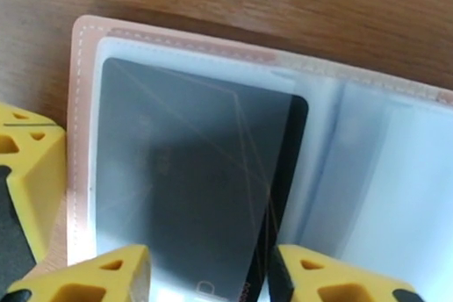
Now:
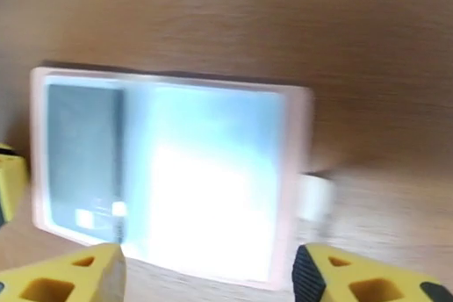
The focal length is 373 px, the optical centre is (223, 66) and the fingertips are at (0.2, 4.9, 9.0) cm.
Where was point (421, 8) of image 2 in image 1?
out of view
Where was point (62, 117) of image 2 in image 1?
[137, 130]
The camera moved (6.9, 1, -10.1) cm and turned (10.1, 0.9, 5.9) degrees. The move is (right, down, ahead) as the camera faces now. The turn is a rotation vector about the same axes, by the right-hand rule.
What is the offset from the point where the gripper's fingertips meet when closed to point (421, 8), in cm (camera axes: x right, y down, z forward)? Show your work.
In image 1: out of view, so can't triangulate
Depth by eye ~ 15.6 cm
Right of the camera ~ 9.5 cm
Down from the camera ~ -2.8 cm
Offset = (right, down, depth) - fingertips = (9.5, -2.8, 15.6) - (0.2, 4.9, 9.0) = (9.3, -7.7, 6.6) cm
Would closing now pinch that exact spot? no
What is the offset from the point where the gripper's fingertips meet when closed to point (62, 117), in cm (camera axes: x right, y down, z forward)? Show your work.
In image 1: (137, 130)
Lens distortion: small
Corrected for the turn = (137, 130) rotated by (-10.1, -0.9, -5.9) degrees = (137, 210)
Parallax in y = 210 - 117 = 93 px
Pixels from centre = 210 - 66 = 144 px
Depth = (focal length * move down - pixels from centre * move ahead) / parallax = (373 * 1 - 144 * (-10.1)) / 93 = (373 - (-1454.4)) / 93 = 1827.4 / 93 = 19.6 cm
Right of the camera ~ -9.2 cm
Down from the camera ~ 2.9 cm
Offset = (right, down, depth) - fingertips = (-9.2, 2.9, 19.6) - (0.2, 4.9, 9.0) = (-9.4, -2.0, 10.6) cm
Would closing now pinch that exact spot? no
